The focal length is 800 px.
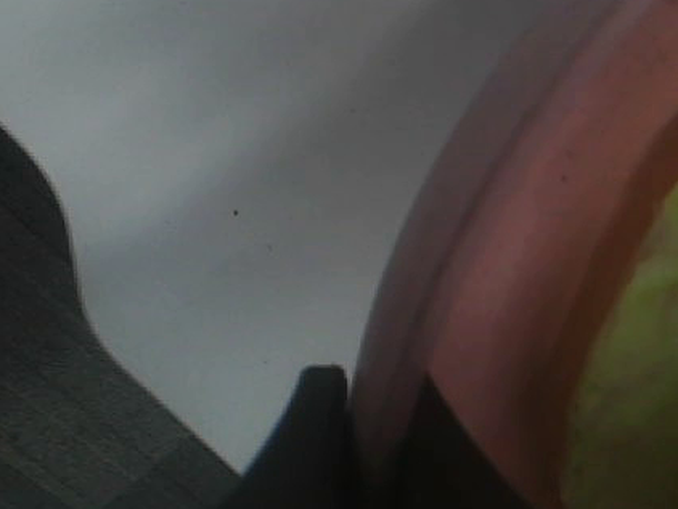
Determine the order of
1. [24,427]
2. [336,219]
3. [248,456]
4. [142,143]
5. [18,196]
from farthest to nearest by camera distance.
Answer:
[24,427] → [18,196] → [248,456] → [336,219] → [142,143]

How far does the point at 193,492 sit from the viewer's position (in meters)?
1.287

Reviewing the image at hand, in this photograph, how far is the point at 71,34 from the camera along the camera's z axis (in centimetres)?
19.6

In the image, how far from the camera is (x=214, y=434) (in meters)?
0.255

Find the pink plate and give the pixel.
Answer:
(535,215)

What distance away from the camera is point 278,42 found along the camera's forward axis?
21.0 cm

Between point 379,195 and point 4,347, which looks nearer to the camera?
point 379,195

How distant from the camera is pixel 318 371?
4.50 inches

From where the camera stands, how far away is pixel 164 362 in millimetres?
241

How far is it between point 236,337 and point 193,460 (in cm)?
107.3

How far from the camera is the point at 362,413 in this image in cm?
10.1

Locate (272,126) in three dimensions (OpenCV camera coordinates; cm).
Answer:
(-1.8, -3.5, 21.9)

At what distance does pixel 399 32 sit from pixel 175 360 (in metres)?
0.115

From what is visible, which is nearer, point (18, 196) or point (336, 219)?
point (336, 219)

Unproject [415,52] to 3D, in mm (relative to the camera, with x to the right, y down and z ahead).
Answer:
(21, -57, 221)

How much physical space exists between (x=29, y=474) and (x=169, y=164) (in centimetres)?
110.9

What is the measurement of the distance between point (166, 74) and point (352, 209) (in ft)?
0.215

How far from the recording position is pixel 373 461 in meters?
0.097
